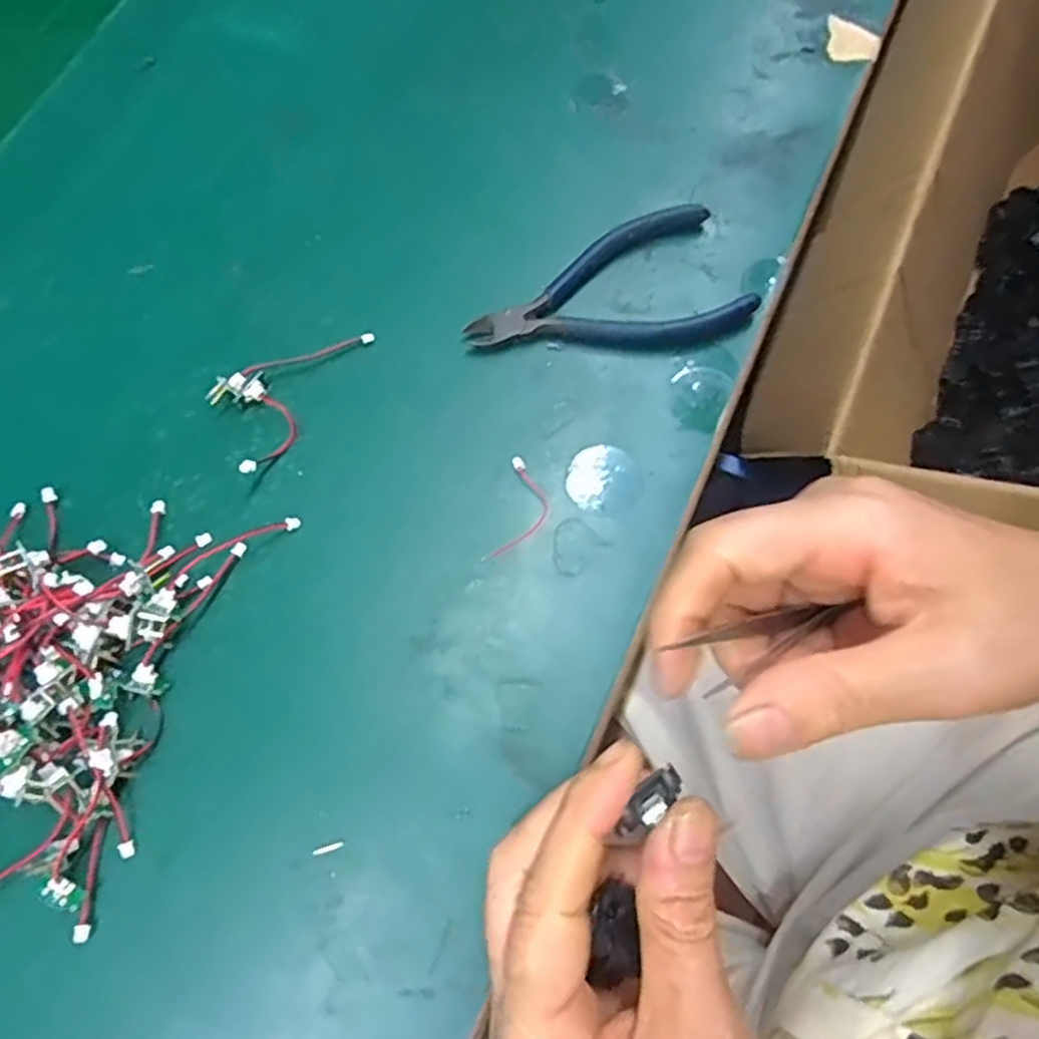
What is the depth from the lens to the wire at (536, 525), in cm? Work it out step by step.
Edge pixels: (520, 457), (492, 560)
Actual size parallel to the image plane ≈ 4.1 cm
Size in the image = sqrt((520 - 492)^2 + (560 - 457)^2) = 107 px
Focal length ≈ 750 px
Distance = focal length * actual size / size in the image = 750 * 4.1 / 107 = 28.7 cm
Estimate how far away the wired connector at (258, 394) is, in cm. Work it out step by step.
Edge pixels: (213, 406), (371, 331)
Actual size parallel to the image plane ≈ 7.0 cm
Size in the image = sqrt((371 - 213)^2 + (406 - 331)^2) = 175 px
Distance = focal length * actual size / size in the image = 750 * 7.0 / 175 = 30.0 cm
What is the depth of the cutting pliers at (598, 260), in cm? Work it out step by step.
Edge pixels: (465, 329), (702, 229)
Actual size parallel to the image plane ≈ 10.9 cm
Size in the image = sqrt((702 - 465)^2 + (329 - 229)^2) = 257 px
Distance = focal length * actual size / size in the image = 750 * 10.9 / 257 = 31.8 cm
